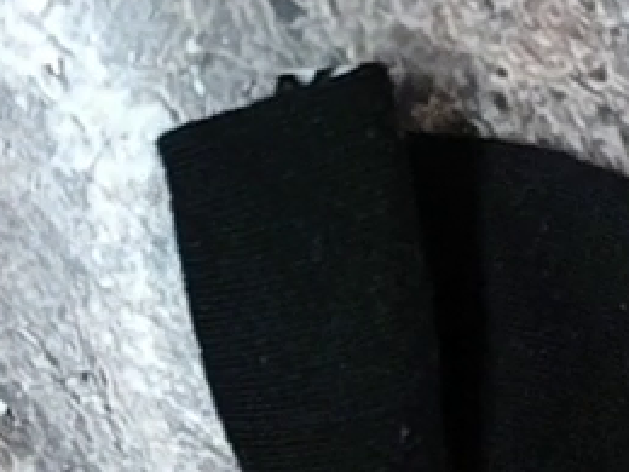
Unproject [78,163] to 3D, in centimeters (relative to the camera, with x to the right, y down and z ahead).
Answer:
(-3.0, -0.9, 10.2)

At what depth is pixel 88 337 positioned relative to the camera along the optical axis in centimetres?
10.5

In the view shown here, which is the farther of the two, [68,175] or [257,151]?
[68,175]

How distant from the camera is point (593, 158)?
3.65 inches

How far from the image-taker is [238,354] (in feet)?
0.265

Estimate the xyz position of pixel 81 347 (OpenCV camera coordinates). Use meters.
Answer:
(-0.031, 0.015, 0.106)

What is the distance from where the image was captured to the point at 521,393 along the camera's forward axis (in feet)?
0.310

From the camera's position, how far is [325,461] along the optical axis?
8.0 centimetres

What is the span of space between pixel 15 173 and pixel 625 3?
7.9 cm

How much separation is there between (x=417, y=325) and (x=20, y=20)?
6.3 cm

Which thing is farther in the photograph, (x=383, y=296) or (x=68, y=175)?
(x=68, y=175)

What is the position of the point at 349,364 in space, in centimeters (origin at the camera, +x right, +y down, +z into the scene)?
(0.3, 1.3, 8.1)

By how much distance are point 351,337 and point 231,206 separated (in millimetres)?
17

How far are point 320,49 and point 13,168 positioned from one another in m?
0.043

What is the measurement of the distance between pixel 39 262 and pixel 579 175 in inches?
2.70

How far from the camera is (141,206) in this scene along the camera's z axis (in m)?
0.102

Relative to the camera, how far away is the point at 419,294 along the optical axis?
83 mm

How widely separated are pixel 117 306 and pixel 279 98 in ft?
0.126

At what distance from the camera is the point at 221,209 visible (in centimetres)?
8.0

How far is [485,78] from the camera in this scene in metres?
0.093

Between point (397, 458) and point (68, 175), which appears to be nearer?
point (397, 458)
